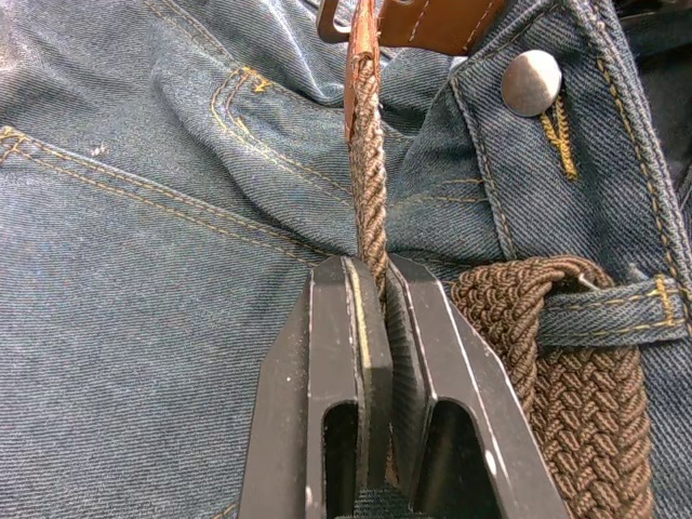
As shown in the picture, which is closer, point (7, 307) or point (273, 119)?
point (7, 307)

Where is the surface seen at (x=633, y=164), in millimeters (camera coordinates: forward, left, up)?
(88, -60, 20)

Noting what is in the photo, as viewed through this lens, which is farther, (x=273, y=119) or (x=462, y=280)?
(x=273, y=119)

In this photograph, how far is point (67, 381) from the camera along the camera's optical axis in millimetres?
133

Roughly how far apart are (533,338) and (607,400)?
17mm

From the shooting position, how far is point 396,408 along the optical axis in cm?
6.8

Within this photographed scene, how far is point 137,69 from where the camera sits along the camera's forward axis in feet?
0.671

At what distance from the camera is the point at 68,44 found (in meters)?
0.210

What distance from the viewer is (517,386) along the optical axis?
3.25 inches

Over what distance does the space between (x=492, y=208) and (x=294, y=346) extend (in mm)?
67

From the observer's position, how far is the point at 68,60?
0.676 feet

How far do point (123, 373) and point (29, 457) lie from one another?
32 mm

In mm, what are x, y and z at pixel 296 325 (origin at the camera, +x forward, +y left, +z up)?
(68, 8, -11)

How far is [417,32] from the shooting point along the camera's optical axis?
0.120 metres

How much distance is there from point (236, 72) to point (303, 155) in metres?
0.065

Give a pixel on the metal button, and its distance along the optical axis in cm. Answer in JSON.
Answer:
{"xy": [529, 81], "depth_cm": 10.1}

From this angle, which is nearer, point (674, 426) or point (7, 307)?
point (674, 426)

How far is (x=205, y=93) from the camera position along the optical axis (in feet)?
0.646
